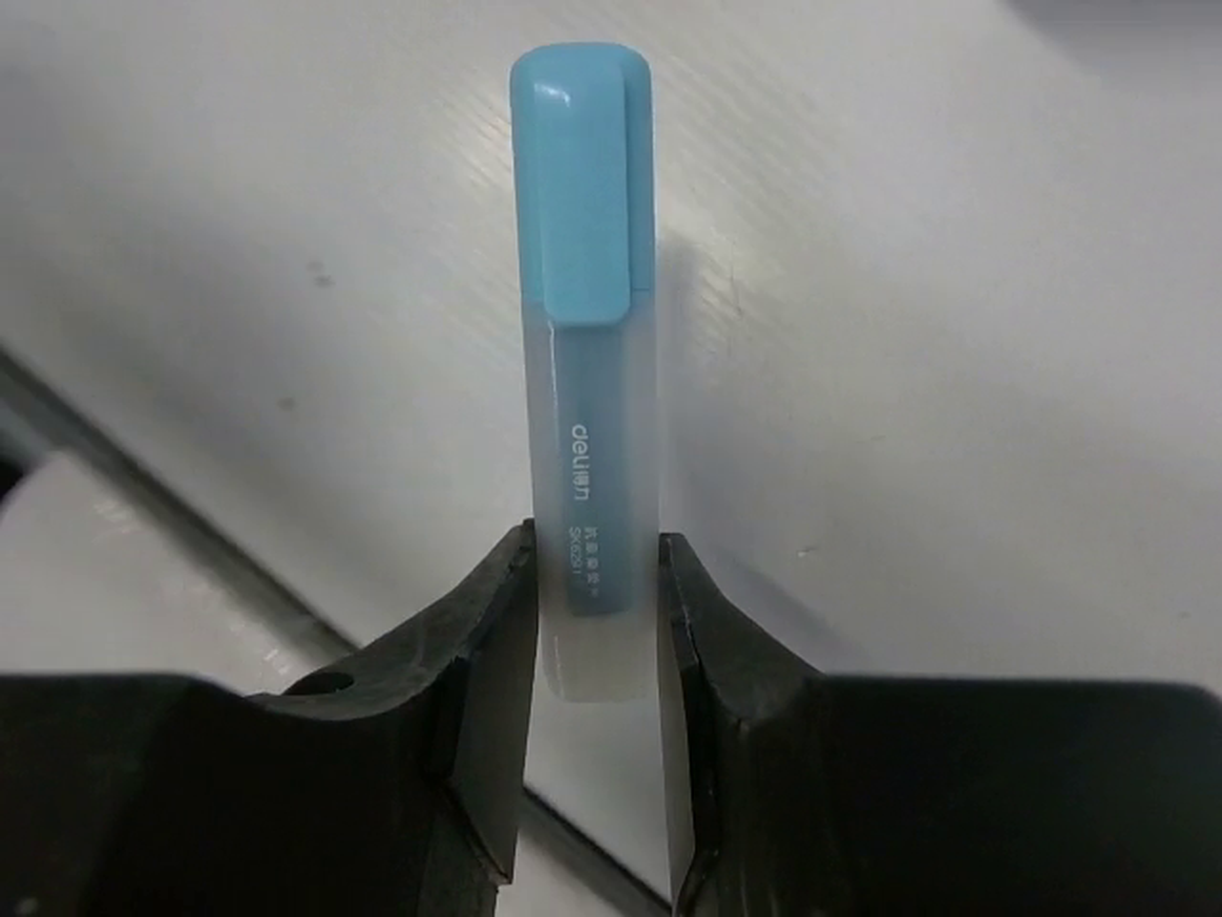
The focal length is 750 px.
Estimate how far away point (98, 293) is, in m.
0.23
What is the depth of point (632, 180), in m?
0.13
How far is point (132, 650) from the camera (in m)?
0.23
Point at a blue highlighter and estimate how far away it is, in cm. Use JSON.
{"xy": [579, 96], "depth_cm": 12.6}
